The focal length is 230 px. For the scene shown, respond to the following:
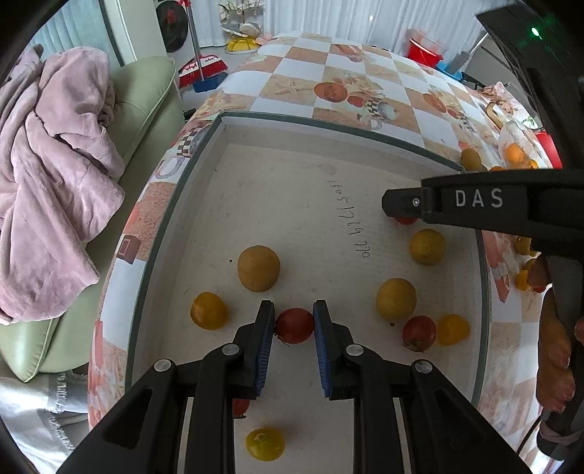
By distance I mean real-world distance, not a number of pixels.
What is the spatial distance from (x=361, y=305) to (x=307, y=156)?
0.12 m

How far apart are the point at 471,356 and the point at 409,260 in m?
0.09

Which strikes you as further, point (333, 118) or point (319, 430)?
point (333, 118)

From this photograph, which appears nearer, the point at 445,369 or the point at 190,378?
the point at 190,378

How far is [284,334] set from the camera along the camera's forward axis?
4.39 inches

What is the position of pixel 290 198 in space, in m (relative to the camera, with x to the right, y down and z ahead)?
(-0.002, -0.035, 0.156)

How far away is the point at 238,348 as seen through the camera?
0.247 feet

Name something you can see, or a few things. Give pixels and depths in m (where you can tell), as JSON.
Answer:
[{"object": "green sofa", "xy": [146, 98], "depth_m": 0.400}, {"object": "pink blanket", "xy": [51, 175]}, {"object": "small red fruit", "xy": [294, 326], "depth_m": 0.111}, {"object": "shallow white tray", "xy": [175, 204], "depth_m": 0.120}, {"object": "large yellow fruit", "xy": [258, 268], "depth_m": 0.117}]

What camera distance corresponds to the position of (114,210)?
0.31m

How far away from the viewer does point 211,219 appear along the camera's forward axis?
14.8 cm

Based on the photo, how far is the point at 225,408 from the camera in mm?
48

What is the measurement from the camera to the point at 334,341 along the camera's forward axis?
8.2cm

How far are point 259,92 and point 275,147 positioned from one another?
0.339 feet

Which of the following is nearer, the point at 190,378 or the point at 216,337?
the point at 190,378

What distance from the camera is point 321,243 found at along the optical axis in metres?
0.14

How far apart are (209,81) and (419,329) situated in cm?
154.8

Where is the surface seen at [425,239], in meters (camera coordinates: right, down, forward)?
(0.086, -0.006, 0.130)

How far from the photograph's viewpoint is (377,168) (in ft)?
0.56
